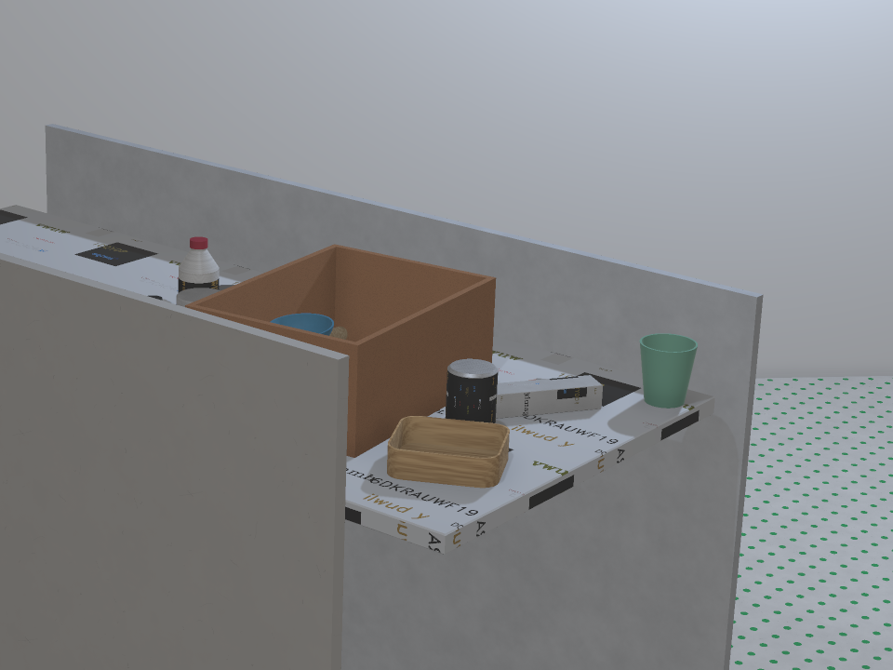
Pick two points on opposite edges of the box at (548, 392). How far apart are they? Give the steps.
Physical size ≈ 5.5 cm
Edges: (547, 378), (550, 414)
Size in pixels = √((550 − 547)² + (414 − 378)²) = 36 px
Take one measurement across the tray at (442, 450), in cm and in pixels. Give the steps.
Physical size ≈ 17.3 cm
Edges: (387, 445), (507, 457)
Size in pixels = √((507 − 387)² + (457 − 445)²) = 121 px
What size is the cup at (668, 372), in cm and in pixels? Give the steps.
Physical size ≈ 12.1 cm
Edges: (668, 334), (668, 408)
Size in pixels = 408 − 334 = 74 px
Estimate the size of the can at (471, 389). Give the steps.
Physical size ≈ 9.0 cm
Edges: (470, 420), (473, 359)
Size in pixels = √((473 − 470)² + (420 − 359)²) = 61 px
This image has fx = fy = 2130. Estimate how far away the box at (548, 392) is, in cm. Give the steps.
Distance from the camera = focal length × physical size / size in pixels = 2130 × 5.5 / 36 = 325.4 cm
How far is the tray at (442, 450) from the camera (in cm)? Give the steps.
Distance from the camera = focal length × physical size / size in pixels = 2130 × 17.3 / 121 = 304.5 cm
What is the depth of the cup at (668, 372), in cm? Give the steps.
Distance from the camera = focal length × physical size / size in pixels = 2130 × 12.1 / 74 = 348.3 cm
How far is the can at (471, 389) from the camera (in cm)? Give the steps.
Distance from the camera = focal length × physical size / size in pixels = 2130 × 9.0 / 61 = 314.3 cm
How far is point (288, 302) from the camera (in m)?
3.344
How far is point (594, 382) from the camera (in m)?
3.257
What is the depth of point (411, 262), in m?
3.369
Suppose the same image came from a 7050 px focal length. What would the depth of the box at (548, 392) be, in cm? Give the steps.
Distance from the camera = focal length × physical size / size in pixels = 7050 × 5.5 / 36 = 1077.1 cm
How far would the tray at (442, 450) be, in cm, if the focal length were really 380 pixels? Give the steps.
Distance from the camera = focal length × physical size / size in pixels = 380 × 17.3 / 121 = 54.3 cm
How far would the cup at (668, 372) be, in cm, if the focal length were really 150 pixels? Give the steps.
Distance from the camera = focal length × physical size / size in pixels = 150 × 12.1 / 74 = 24.5 cm
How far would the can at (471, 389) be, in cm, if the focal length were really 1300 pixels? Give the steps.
Distance from the camera = focal length × physical size / size in pixels = 1300 × 9.0 / 61 = 191.8 cm
